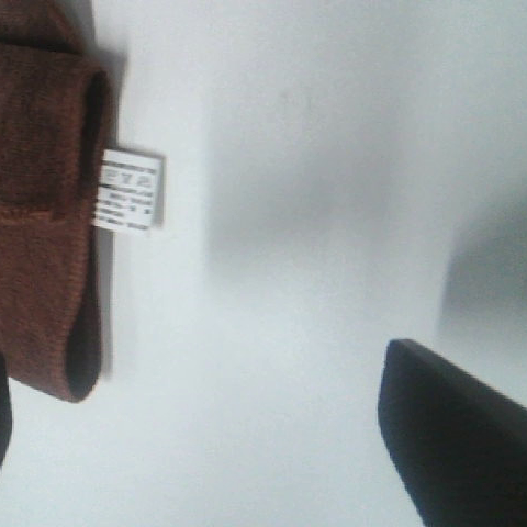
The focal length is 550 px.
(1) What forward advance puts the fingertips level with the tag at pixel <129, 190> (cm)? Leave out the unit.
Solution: 7
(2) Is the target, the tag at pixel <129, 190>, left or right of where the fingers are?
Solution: left
